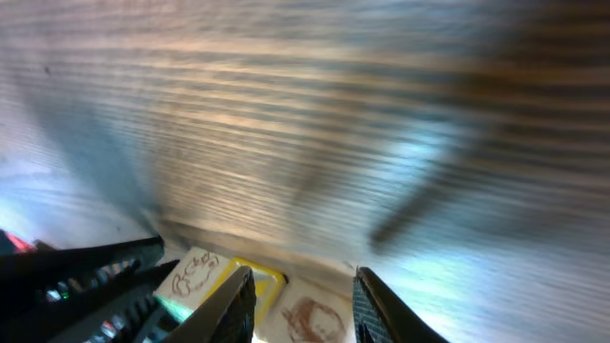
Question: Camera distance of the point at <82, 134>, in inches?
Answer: 5.5 inches.

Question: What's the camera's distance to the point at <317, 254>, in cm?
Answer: 11.4 centimeters.

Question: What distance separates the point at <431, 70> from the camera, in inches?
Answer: 2.2 inches.

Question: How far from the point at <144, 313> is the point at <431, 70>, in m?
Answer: 0.174 meters.

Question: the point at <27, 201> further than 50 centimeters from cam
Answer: Nope.

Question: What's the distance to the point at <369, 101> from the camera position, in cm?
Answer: 6.4 centimeters.

